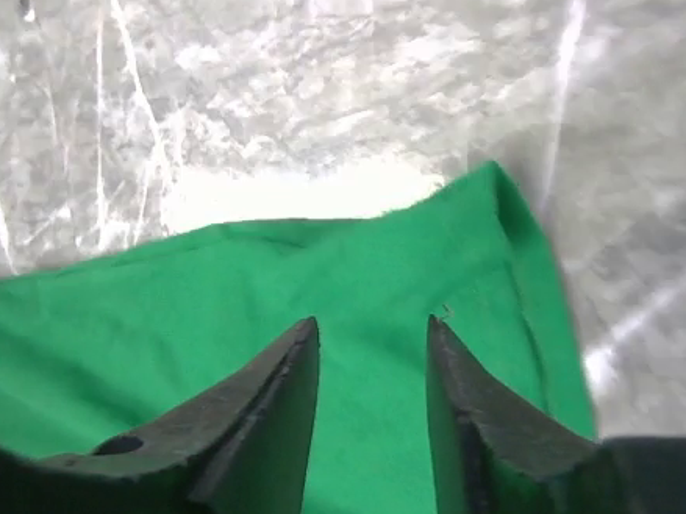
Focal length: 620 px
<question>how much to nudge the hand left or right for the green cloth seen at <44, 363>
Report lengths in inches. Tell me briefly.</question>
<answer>About 6.3 inches left.</answer>
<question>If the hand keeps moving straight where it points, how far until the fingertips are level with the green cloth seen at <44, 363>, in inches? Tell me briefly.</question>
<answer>Close to 2.5 inches.</answer>
